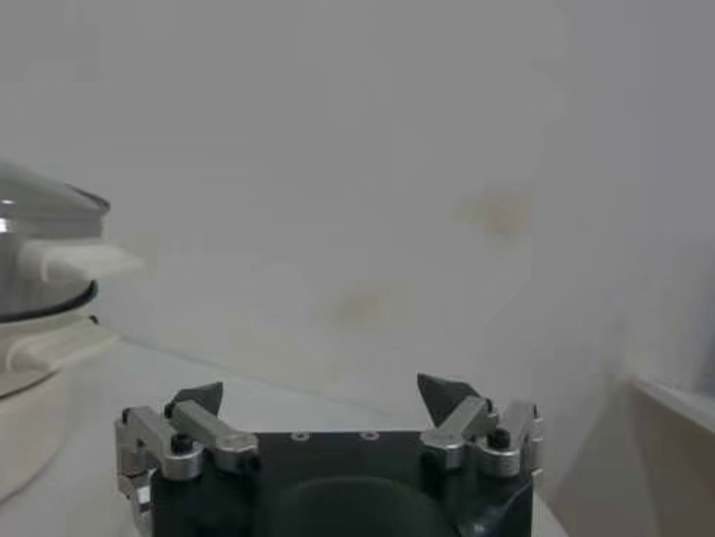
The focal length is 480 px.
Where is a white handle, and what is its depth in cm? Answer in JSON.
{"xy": [53, 260], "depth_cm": 28.8}
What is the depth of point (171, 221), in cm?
69.7
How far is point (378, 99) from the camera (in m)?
0.656
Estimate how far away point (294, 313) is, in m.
0.702
